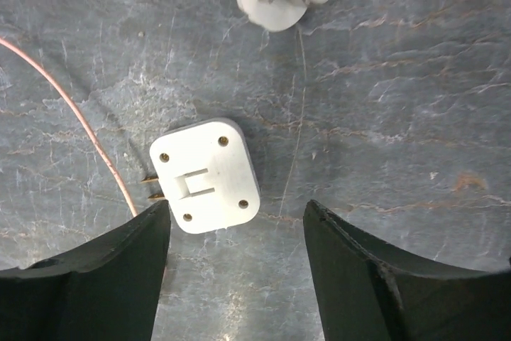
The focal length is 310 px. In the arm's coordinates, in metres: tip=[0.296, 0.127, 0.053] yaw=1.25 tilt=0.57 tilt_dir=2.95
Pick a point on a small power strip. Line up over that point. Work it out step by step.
Small power strip: at (199, 154)
Where the gripper would land: (242, 183)
Offset right in the image ≈ -0.025 m
Offset up in the image ≈ 0.017 m
Image right, in the arm's axes = (cos(yaw), sin(yaw)) = (cos(1.25), sin(1.25)) = (0.315, 0.949)
Image up, in the arm's axes = (-sin(yaw), cos(yaw)) = (-0.949, 0.315)
Move = offset right × image right + offset up × image up = -0.025 × (0.315, 0.949) + 0.017 × (-0.949, 0.315) = (-0.024, -0.018) m
Target = tip + move = (0.296, 0.127) + (-0.024, -0.018) = (0.272, 0.109) m
Length of the move = √((-0.024)² + (-0.018)²) = 0.030 m
Lined up before moving (within 0.02 m)? 0.030 ≥ 0.02, so no
